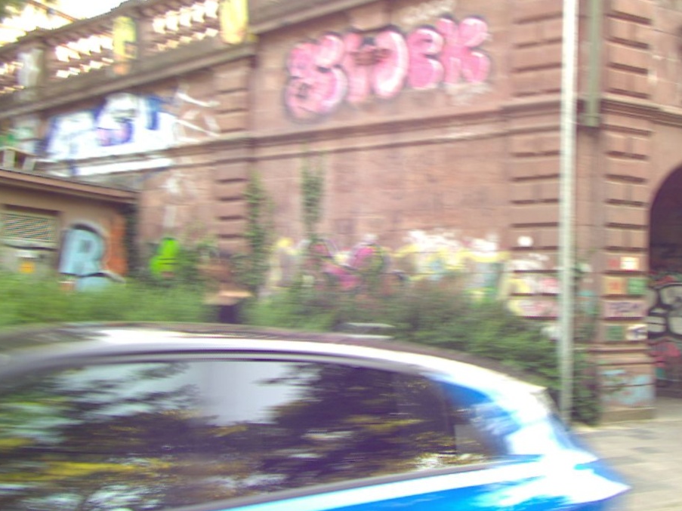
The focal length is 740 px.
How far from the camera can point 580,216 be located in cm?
1024

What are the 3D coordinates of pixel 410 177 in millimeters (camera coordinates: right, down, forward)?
(1060, -1133, 11435)

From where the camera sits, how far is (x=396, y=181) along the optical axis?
11.5 meters

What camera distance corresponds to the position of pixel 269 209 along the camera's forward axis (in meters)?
12.6

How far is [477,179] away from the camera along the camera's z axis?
1093 cm

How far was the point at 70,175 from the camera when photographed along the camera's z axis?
12.9 metres

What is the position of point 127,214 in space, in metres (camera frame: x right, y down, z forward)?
(-4.02, -0.72, 14.19)

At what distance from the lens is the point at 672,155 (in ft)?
36.3

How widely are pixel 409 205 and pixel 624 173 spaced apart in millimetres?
3092

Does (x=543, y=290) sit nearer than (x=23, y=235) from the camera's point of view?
Yes

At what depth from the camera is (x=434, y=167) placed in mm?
11205

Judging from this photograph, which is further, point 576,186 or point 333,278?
point 333,278

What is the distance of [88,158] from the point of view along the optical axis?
14708mm

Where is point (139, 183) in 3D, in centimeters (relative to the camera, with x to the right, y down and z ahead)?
(-376, -128, 1413)

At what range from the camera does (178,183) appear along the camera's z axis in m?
13.7

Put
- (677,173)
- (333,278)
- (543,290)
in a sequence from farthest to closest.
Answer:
(677,173) > (333,278) > (543,290)

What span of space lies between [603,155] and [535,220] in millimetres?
1219

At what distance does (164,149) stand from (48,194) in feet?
7.11

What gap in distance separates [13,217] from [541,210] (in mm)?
8432

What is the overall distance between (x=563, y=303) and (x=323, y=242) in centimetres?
402

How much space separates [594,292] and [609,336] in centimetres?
64

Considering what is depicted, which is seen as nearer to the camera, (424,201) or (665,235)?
(424,201)

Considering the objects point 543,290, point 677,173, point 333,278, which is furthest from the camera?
point 677,173
